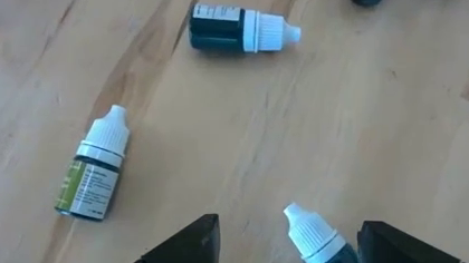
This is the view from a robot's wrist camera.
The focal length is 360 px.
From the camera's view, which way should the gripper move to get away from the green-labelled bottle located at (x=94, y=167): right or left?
Right.
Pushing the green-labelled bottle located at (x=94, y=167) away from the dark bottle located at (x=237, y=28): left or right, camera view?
Left.
